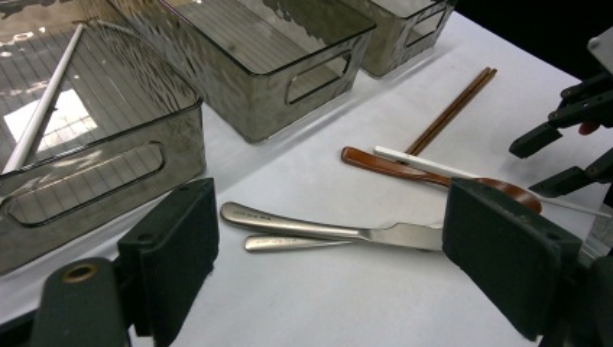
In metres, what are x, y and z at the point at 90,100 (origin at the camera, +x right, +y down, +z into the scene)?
(-0.194, -0.066, 0.279)

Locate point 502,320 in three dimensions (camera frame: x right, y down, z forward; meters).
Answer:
(0.145, 0.108, 0.230)

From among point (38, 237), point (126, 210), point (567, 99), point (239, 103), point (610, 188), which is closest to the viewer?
point (38, 237)

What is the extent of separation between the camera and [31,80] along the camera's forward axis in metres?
0.282

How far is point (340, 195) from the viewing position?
0.885 ft

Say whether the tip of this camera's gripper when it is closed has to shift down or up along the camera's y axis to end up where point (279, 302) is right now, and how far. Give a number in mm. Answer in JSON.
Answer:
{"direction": "down", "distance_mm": 79}

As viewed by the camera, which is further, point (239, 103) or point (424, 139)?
point (424, 139)

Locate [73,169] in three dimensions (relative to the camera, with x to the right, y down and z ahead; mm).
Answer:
(-126, -2, 168)

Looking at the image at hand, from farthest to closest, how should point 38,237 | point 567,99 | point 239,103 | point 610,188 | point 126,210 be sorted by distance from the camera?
point 610,188 → point 567,99 → point 239,103 → point 126,210 → point 38,237

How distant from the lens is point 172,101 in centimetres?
24.6

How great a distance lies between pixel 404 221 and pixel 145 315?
0.757ft

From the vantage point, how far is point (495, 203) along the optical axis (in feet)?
0.259

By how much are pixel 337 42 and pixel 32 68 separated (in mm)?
284

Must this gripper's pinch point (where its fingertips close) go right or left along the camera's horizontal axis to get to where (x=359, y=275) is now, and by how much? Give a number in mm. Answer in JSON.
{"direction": "right", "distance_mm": 29}

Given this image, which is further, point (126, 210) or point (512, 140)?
point (512, 140)

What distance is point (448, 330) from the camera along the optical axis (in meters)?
0.219

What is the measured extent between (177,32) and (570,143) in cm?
44.7

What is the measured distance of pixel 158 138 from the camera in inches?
7.65

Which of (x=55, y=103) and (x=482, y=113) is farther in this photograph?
(x=482, y=113)

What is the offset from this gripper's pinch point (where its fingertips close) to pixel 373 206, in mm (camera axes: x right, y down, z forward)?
(48, 20, 156)

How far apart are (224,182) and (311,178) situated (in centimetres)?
7.3

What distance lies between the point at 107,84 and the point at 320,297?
0.891 feet

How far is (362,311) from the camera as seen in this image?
21.6 cm

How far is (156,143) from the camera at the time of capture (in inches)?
7.75

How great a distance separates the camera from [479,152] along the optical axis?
33.3cm

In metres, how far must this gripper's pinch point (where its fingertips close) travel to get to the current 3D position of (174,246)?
0.059

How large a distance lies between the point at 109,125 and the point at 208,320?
186mm
